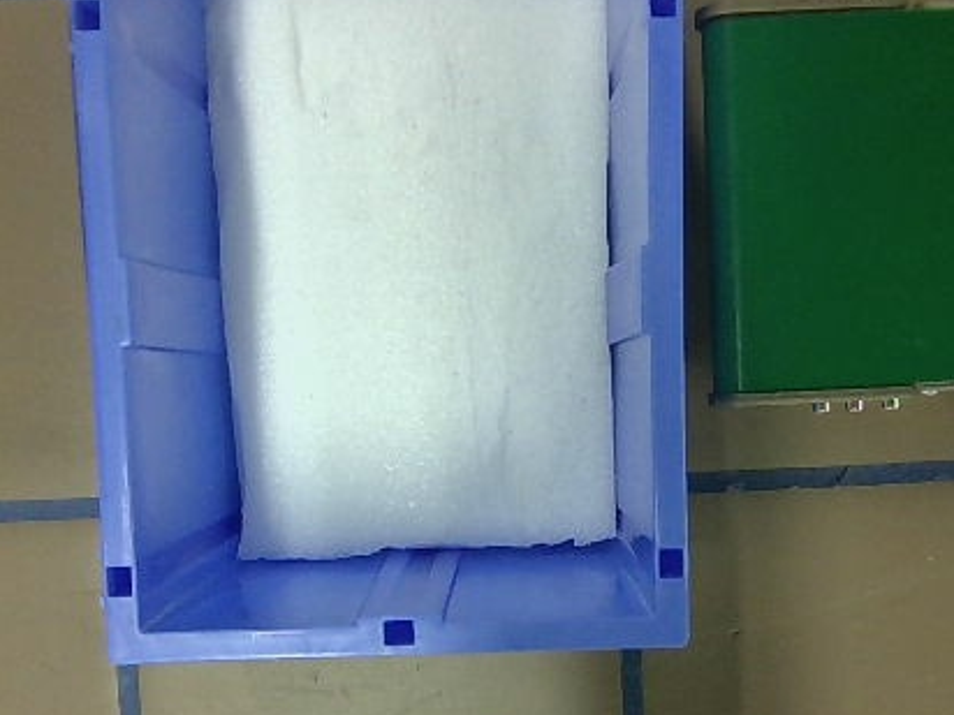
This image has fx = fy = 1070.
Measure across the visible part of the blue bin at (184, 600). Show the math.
True size ~ 20.1 cm
Edge pixels: (90, 279), (680, 262)
Apparent size = sqrt((680 - 90)**2 + (279 - 262)**2) = 590 px
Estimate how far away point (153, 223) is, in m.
0.400
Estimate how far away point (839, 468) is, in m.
0.514
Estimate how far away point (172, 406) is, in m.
0.412
